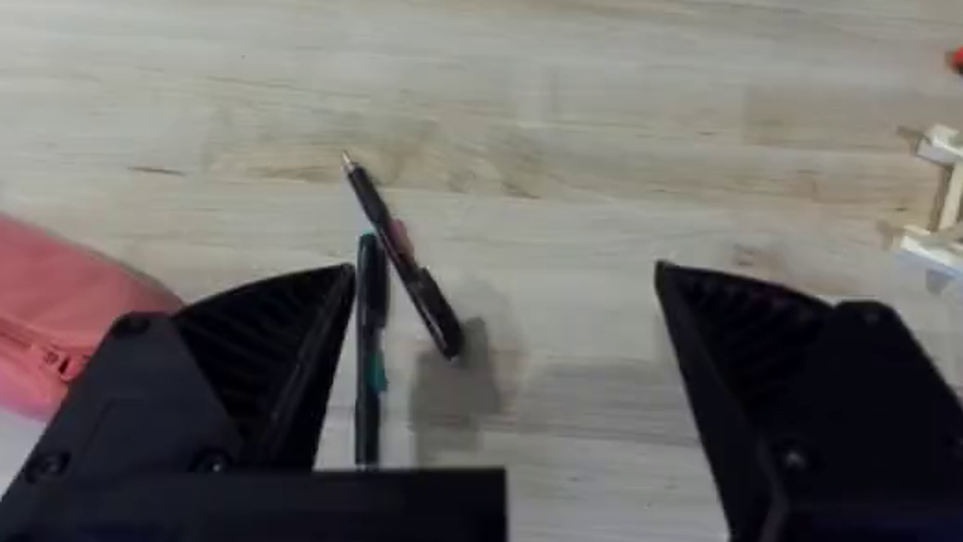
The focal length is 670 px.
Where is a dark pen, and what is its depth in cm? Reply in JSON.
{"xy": [437, 312], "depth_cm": 38.0}
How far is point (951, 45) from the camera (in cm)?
43.4
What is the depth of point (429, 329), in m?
0.38
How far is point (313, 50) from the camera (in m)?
0.44
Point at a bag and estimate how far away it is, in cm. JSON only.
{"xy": [15, 299], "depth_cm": 32.0}
